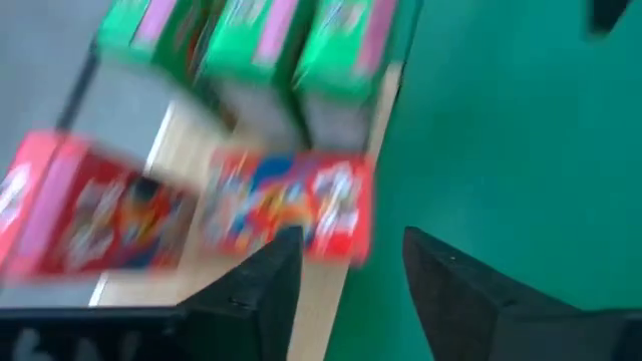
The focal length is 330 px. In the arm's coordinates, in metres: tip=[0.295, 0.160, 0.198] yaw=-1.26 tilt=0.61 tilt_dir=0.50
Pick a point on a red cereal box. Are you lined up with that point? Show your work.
Red cereal box: at (273, 192)
Where the gripper would land if lowered vertically: (362, 253)
Offset right in the picture ~ -0.062 m
Offset up in the picture ~ 0.044 m
Picture right, in the arm's axes = (cos(yaw), sin(yaw)) = (cos(-1.26), sin(-1.26)) = (0.306, -0.952)
Picture up, in the arm's axes = (-sin(yaw), cos(yaw)) = (0.952, 0.306)
Move = offset right * picture right + offset up * picture up = -0.062 * (0.306, -0.952) + 0.044 * (0.952, 0.306) = (0.023, 0.072) m
Goal = tip + move = (0.295, 0.160) + (0.023, 0.072) = (0.318, 0.232) m
Length of the move = sqrt(0.023**2 + 0.072**2) = 0.076 m
Lined up (within 0.02 m)? 0.076 >= 0.02, so no
